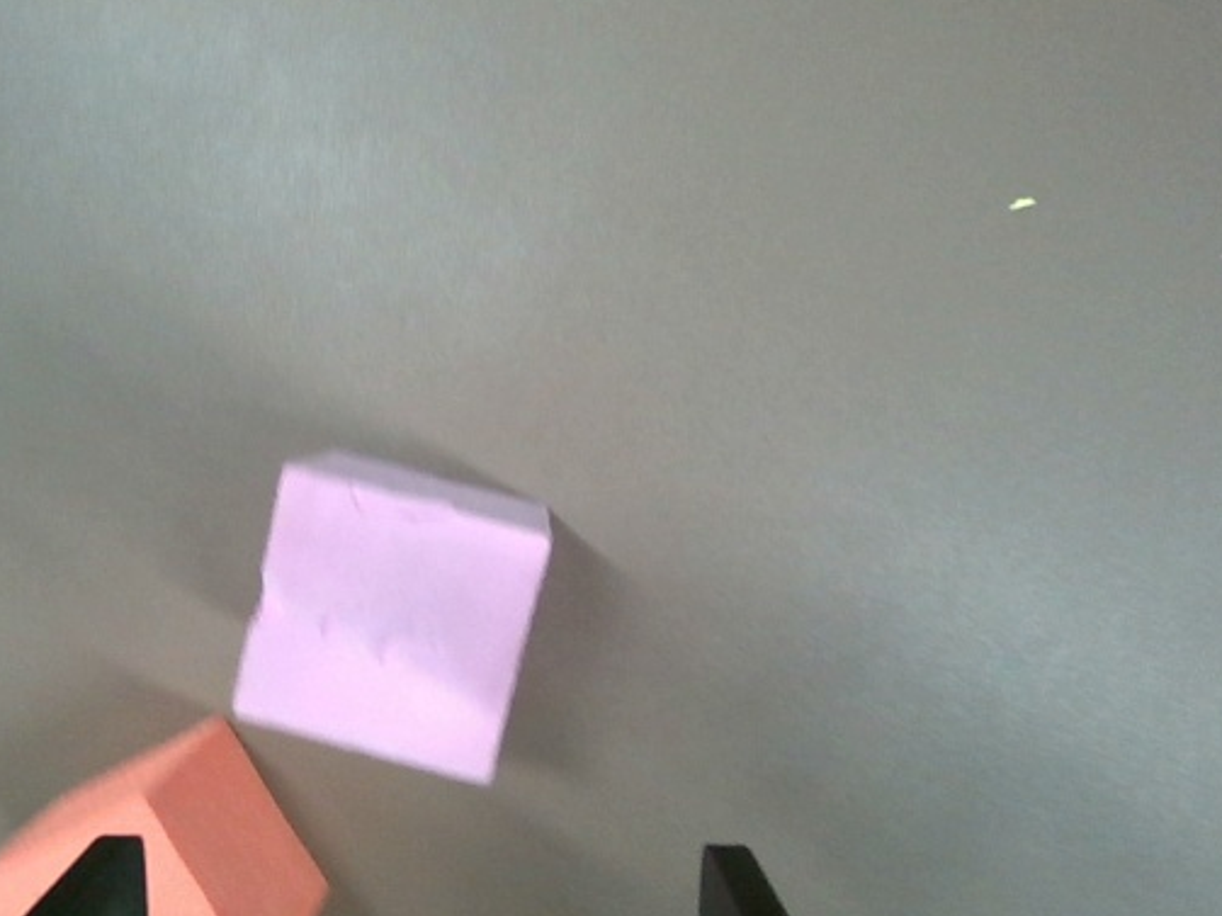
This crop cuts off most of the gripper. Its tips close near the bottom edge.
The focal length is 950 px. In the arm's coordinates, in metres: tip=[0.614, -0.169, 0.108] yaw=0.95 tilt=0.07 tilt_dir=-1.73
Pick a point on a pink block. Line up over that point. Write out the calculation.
Pink block: pixel (404, 574)
Spot straight below the gripper: (453, 778)
Gap right in the image: about -0.010 m
Gap up in the image: about 0.048 m
Image right, in the arm's axes = (cos(yaw), sin(yaw)) = (cos(0.95), sin(0.95)) = (0.582, 0.813)
Image up, in the arm's axes = (-sin(yaw), cos(yaw)) = (-0.813, 0.582)
Move = gap right * image right + gap up * image up = -0.010 * (0.582, 0.813) + 0.048 * (-0.813, 0.582) = (-0.045, 0.020) m
Target = tip + move = (0.614, -0.169) + (-0.045, 0.020) = (0.569, -0.149) m
Length of the move = sqrt((-0.045)^2 + 0.020^2) = 0.049 m
Already lined up (within 0.02 m)? 0.049 >= 0.02, so no
